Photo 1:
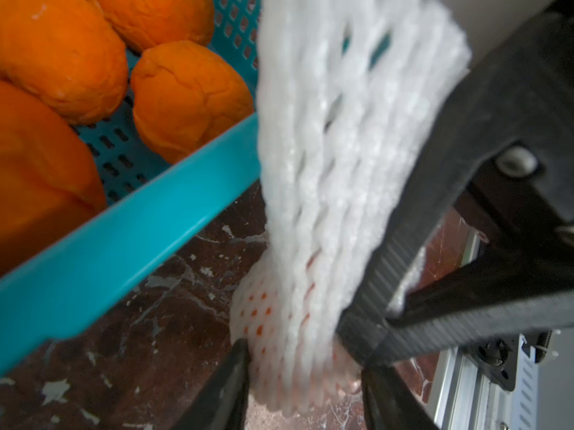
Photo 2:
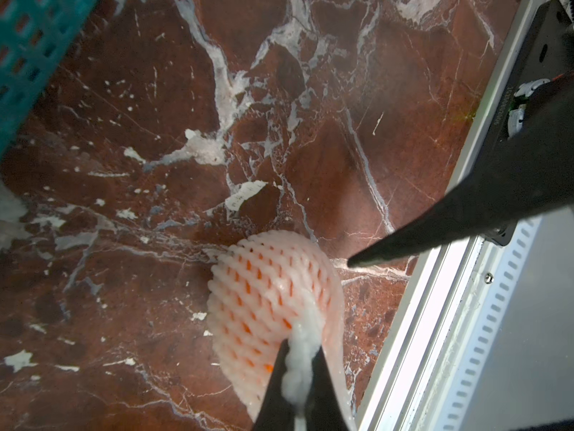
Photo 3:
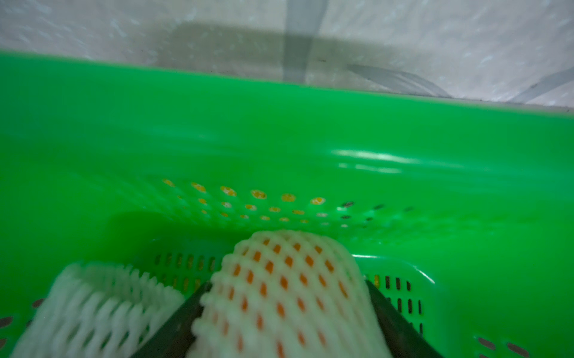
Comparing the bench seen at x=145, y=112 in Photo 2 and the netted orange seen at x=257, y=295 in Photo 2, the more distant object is the bench.
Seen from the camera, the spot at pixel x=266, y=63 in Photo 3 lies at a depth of 15 centimetres.
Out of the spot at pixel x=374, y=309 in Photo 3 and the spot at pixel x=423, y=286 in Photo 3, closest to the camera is the spot at pixel x=374, y=309 in Photo 3.
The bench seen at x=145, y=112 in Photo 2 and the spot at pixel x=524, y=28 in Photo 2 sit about 31 centimetres from each other.
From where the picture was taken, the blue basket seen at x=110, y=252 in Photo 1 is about 6 centimetres away.
